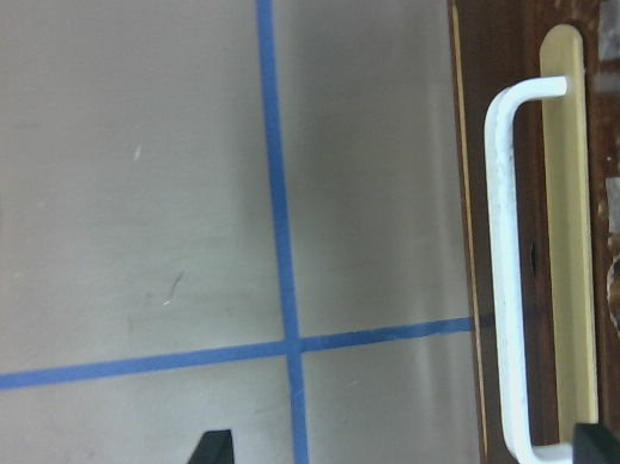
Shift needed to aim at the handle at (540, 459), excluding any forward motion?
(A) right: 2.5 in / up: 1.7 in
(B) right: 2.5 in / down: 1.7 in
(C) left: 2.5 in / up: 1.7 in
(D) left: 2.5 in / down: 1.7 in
(B)
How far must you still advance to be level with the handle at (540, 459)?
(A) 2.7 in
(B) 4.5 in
(A)
